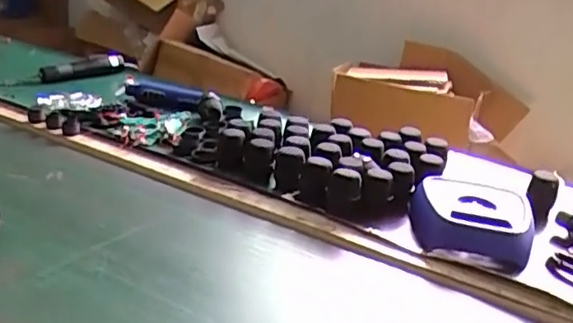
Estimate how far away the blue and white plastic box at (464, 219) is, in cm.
82.5
